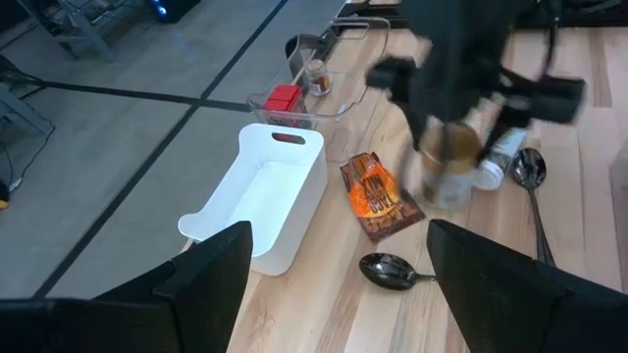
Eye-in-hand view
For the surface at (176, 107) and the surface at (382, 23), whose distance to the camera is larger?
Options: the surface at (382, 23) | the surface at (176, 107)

the surface at (176, 107)

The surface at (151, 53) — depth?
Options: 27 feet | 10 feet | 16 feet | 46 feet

10 feet

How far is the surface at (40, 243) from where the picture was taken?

6 feet

